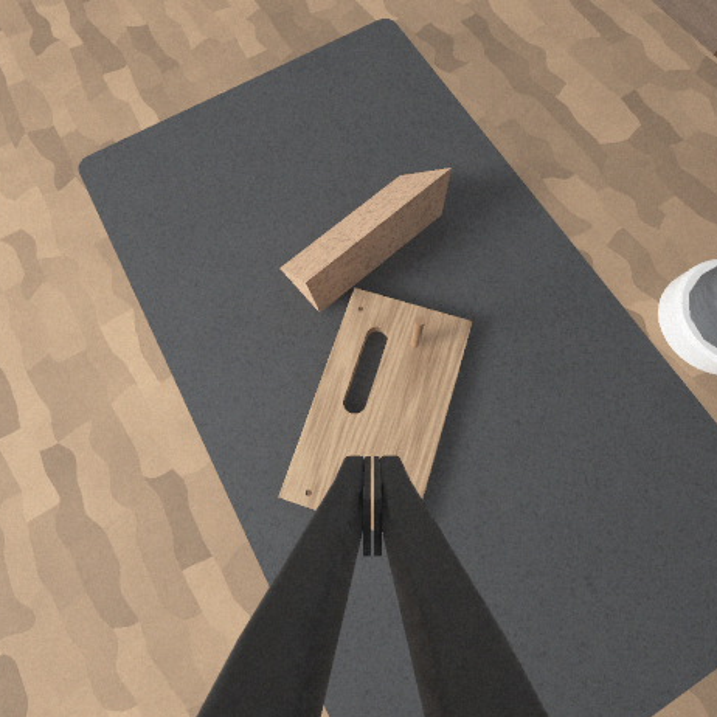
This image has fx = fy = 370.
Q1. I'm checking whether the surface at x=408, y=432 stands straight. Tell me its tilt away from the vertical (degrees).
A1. 90

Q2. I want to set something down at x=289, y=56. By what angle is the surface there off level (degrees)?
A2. 2

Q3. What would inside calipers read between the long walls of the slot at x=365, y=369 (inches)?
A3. 0.7

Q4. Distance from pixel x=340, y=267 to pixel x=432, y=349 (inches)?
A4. 3.6

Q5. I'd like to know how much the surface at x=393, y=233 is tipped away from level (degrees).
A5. 90

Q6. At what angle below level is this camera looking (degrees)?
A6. 74

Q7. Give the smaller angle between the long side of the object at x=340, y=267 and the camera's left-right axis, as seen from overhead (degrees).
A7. 40

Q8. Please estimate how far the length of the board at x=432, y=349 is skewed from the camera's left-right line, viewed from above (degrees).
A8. 71

